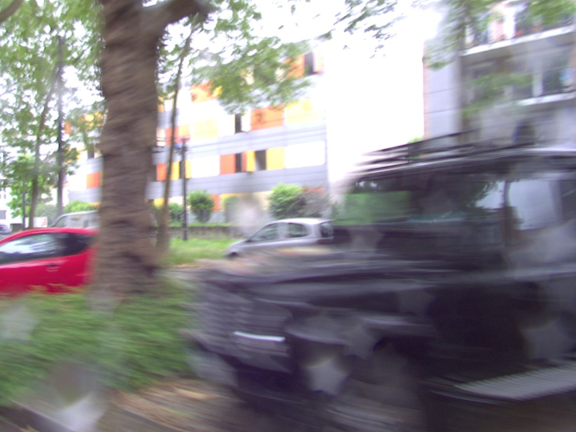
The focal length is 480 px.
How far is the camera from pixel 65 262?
7337mm

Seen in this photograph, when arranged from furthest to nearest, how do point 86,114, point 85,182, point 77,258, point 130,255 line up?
point 85,182
point 86,114
point 77,258
point 130,255

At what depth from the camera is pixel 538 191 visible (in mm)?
3654

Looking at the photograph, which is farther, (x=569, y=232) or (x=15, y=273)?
(x=15, y=273)

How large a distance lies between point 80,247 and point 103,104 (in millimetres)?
3051

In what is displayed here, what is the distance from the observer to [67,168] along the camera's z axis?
23.7 meters

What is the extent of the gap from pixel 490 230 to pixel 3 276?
6.81 metres

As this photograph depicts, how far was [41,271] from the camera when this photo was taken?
7147 millimetres

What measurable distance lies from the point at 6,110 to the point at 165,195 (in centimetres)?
1335

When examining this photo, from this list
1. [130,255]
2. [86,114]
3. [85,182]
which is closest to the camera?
[130,255]

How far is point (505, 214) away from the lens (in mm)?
2926

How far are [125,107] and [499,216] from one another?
397 centimetres

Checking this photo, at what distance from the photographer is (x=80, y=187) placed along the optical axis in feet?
147

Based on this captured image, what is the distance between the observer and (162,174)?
38.0 metres

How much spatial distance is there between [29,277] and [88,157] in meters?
40.5

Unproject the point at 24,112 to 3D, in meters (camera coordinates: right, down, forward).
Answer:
(-14.87, -5.68, 25.37)

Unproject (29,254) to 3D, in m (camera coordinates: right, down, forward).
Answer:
(-4.06, 0.59, 7.09)

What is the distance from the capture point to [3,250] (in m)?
6.98

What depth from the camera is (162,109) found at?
5685mm

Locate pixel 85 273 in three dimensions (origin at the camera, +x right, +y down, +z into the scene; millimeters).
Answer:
(-3307, 907, 7490)

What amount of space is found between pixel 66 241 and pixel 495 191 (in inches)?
258

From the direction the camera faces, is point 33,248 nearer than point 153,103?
No

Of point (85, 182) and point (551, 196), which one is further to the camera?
point (85, 182)
